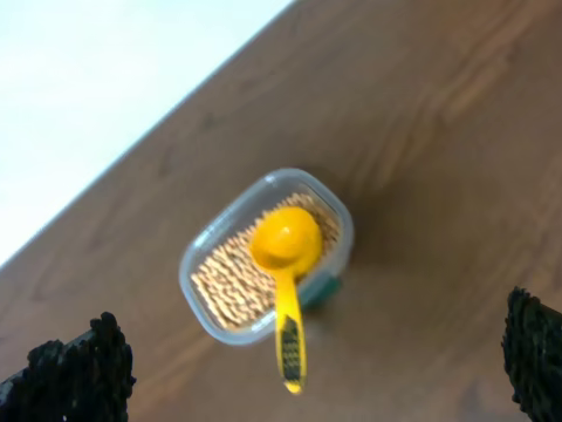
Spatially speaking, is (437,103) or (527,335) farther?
(437,103)

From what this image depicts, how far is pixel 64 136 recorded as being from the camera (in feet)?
1.761

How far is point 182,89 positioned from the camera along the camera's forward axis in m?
0.593

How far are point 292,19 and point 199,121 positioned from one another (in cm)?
22.1

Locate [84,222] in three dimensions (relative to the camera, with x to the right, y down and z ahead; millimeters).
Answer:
(-283, 16, 566)

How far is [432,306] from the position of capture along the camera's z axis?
12.99 inches

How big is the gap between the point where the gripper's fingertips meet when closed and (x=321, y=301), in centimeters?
28.6

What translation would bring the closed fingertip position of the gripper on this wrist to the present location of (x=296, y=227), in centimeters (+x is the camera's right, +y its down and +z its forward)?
(0.9, -1.9, 25.1)

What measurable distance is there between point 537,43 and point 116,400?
50.6 cm

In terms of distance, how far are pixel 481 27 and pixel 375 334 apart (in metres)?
0.388

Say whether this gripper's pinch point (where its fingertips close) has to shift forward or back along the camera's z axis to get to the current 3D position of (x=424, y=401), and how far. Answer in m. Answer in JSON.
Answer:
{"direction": "forward", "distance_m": 0.207}

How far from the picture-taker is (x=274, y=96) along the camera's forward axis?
0.533 metres

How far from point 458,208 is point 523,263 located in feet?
0.247

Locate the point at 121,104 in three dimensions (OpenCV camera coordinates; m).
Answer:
(-0.227, -0.151, 0.554)

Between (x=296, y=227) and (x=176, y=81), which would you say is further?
(x=176, y=81)

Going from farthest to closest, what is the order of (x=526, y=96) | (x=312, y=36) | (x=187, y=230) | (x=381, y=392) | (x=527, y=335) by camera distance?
(x=312, y=36), (x=187, y=230), (x=526, y=96), (x=381, y=392), (x=527, y=335)

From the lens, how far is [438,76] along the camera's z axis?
17.22 inches

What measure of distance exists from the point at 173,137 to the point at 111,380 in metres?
0.518

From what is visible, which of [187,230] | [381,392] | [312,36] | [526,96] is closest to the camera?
[381,392]

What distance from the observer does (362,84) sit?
1.576 ft

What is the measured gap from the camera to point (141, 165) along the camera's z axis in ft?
1.886

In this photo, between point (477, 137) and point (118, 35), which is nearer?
point (477, 137)

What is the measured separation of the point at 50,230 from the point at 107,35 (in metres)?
0.296

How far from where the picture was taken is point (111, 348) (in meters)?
0.094

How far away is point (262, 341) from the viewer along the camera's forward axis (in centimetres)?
37.9

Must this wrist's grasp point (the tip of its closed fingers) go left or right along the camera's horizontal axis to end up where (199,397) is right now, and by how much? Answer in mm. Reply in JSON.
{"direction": "left", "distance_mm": 85}

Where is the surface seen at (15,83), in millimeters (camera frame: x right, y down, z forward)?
(-315, -152, 468)
